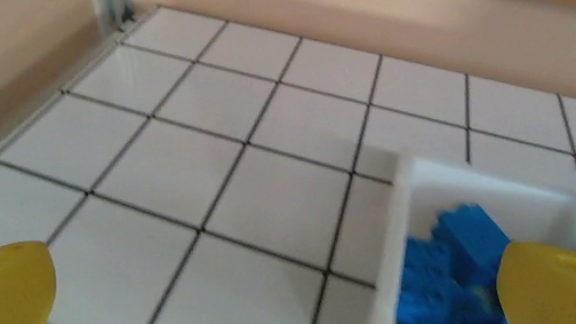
Question: how far is the white bin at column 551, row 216 off the gripper centerline, left or right? In mm, please.
Answer: The left-right offset of the white bin with respect to the end effector is 183mm to the right.

Question: Going 94mm along the direction the fingers point: short of the white bin still? Write 1 for yes and 0 for no.
Answer: 1

